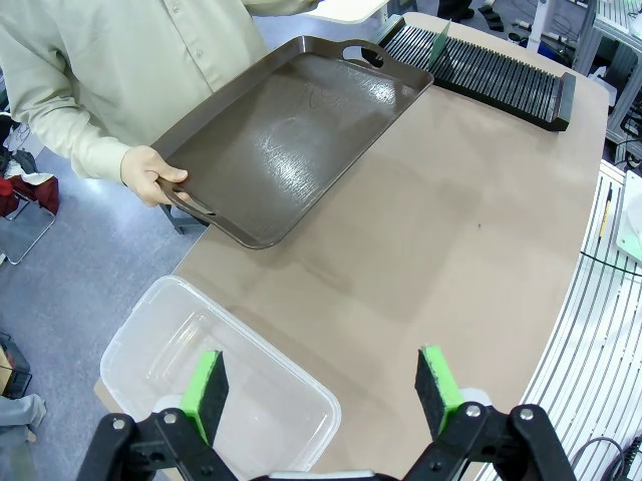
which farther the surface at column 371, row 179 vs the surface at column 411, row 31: The surface at column 411, row 31.
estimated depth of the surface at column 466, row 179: 23.6 in.
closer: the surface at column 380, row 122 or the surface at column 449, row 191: The surface at column 380, row 122.
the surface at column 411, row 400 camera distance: 18.4 in.
